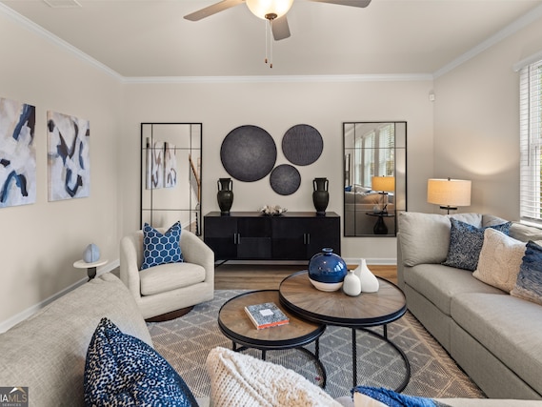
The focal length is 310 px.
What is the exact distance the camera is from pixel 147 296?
2660 millimetres

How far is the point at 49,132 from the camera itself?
3.10 meters

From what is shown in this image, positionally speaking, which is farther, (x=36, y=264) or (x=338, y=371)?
(x=36, y=264)

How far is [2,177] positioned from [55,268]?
1.10 meters

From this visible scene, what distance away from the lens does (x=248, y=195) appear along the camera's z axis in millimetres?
4513

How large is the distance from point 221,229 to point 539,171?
340 cm

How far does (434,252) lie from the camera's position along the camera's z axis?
280 centimetres

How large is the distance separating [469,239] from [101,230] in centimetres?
413

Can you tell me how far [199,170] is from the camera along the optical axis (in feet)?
14.8

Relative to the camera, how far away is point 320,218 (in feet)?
13.3

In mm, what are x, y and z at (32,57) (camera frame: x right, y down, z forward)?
(-2233, -1368, 2924)

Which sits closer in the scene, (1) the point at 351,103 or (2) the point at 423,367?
(2) the point at 423,367

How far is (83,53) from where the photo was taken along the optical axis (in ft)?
11.7

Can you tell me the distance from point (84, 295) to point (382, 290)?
71.4 inches

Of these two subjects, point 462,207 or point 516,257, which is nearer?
point 516,257

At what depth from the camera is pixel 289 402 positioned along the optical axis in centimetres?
60

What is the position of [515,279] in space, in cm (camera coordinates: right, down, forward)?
(163, 51, 206)

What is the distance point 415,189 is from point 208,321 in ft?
11.1

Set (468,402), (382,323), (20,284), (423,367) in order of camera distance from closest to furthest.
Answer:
(468,402) → (382,323) → (423,367) → (20,284)

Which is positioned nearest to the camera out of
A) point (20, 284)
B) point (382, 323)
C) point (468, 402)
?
point (468, 402)

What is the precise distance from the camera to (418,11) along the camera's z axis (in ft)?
8.84

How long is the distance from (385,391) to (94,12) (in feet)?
11.1

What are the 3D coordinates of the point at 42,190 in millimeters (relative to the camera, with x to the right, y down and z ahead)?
(-2229, -130, 3039)
